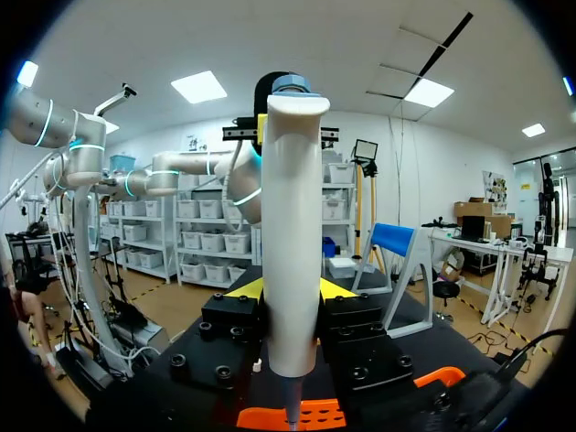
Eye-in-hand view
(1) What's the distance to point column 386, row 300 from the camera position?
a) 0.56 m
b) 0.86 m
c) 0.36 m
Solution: a
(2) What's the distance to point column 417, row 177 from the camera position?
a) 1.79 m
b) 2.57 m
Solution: b
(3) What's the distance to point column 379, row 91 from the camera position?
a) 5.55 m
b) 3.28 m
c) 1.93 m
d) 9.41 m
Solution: c
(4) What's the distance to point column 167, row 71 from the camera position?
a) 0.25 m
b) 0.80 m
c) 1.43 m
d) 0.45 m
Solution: c
